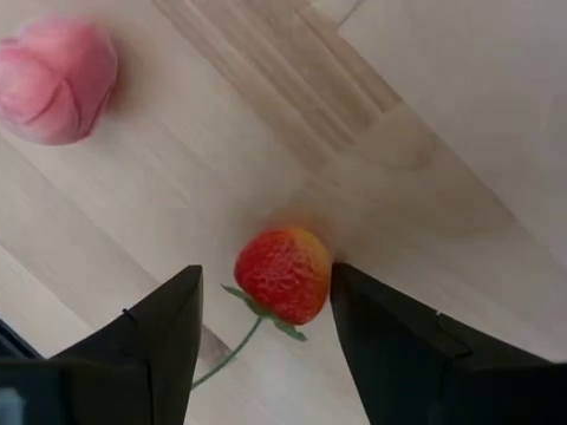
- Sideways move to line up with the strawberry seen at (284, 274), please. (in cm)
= right by 0.3
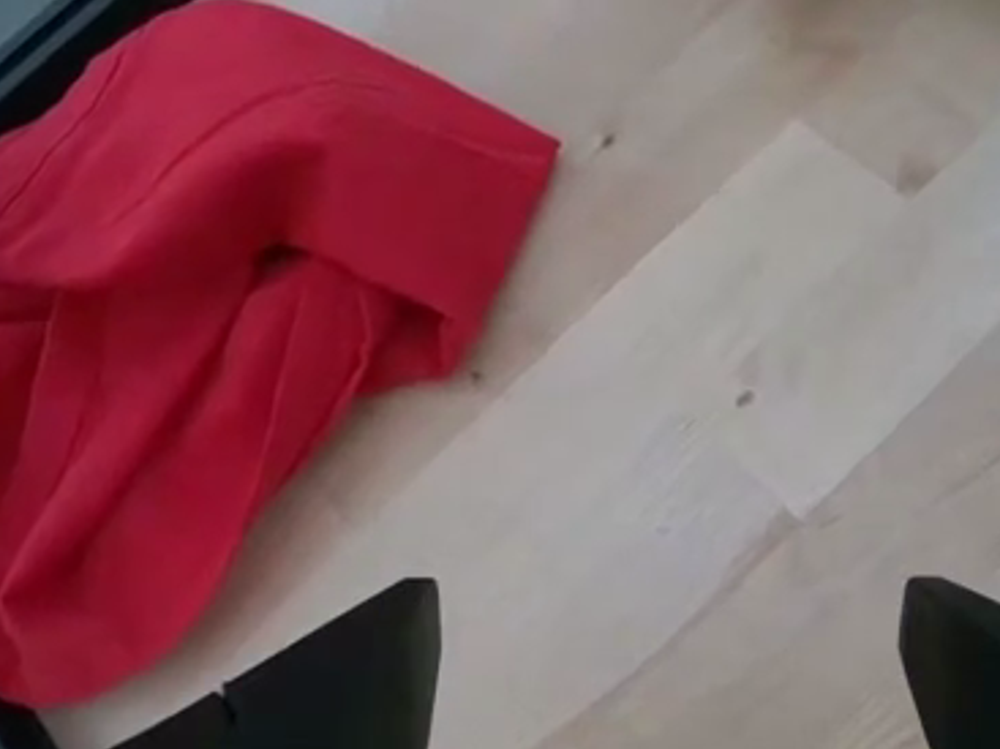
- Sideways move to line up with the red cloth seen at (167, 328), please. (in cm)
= left by 14.1
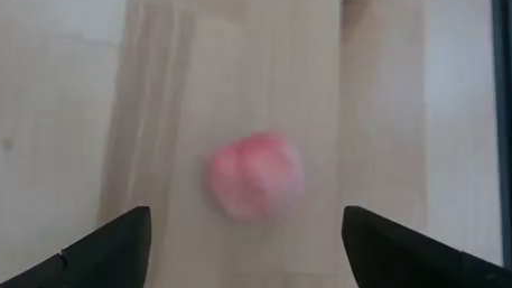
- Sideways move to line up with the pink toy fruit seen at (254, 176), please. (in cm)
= right by 0.2
